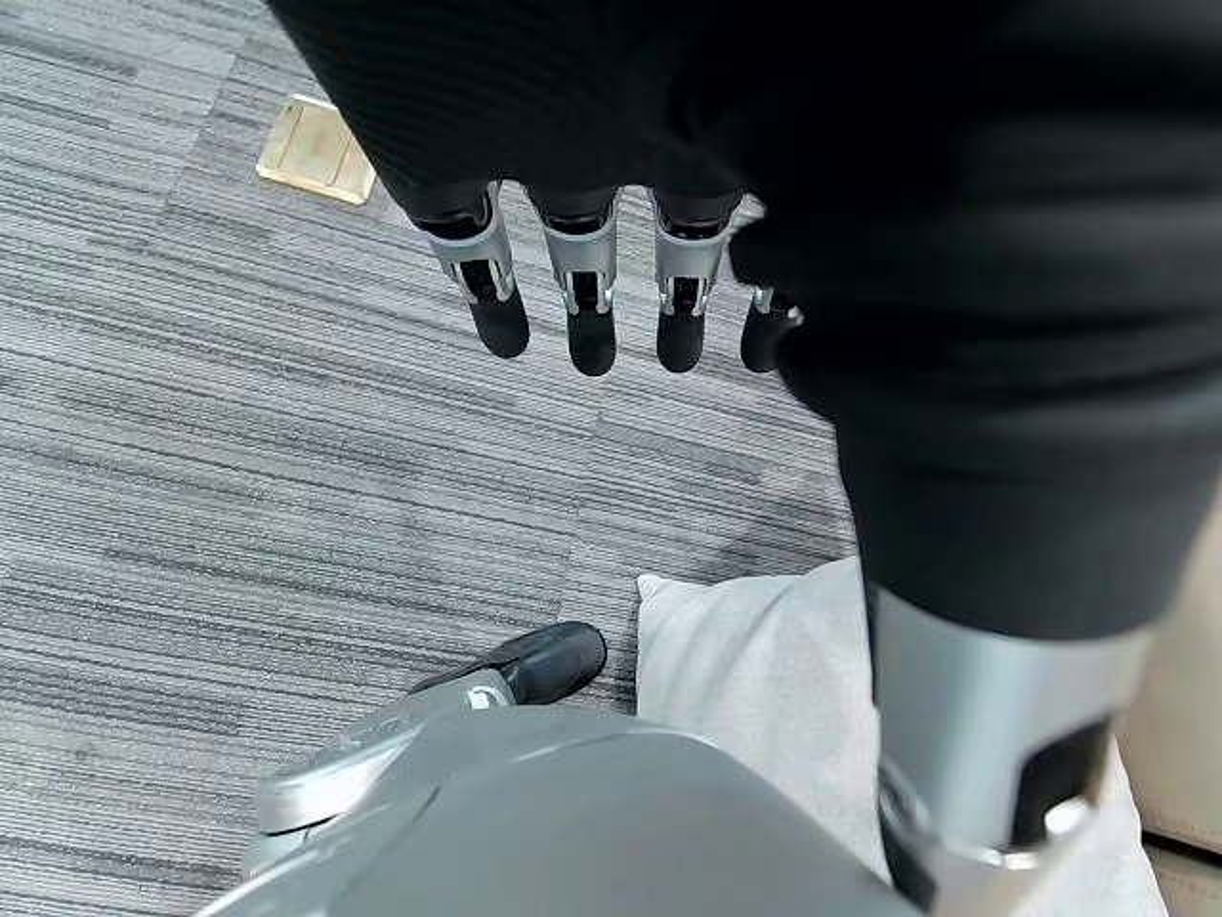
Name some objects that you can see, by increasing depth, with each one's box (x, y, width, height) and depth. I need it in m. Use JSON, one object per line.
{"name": "light gray pillow", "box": [636, 558, 531, 359], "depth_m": 0.425}
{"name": "brass floor socket cover", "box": [256, 96, 120, 108], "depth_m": 0.603}

